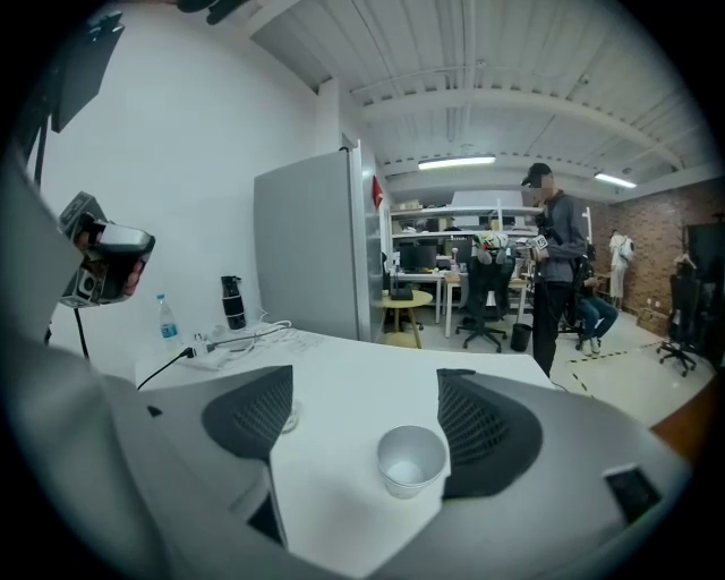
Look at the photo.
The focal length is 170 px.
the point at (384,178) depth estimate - 319.1 cm
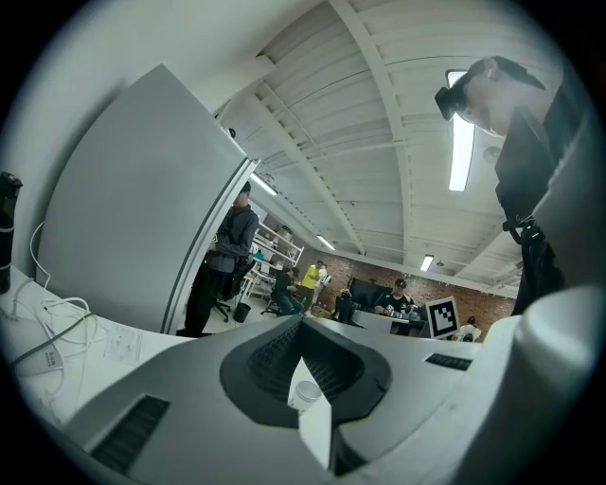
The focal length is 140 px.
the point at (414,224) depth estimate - 258.0 cm
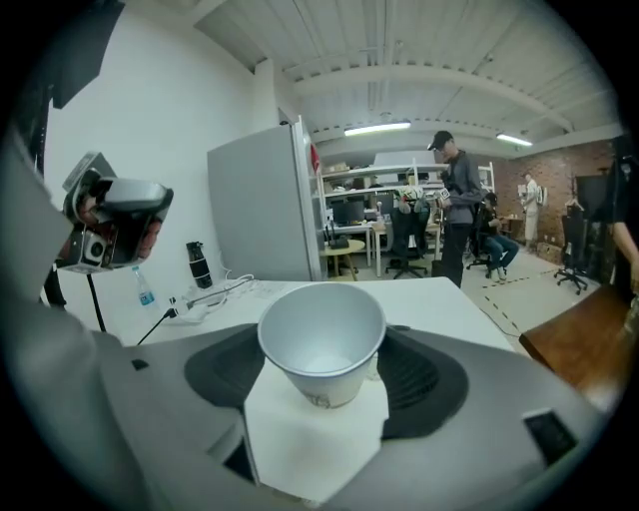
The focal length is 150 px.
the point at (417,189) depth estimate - 149.4 cm
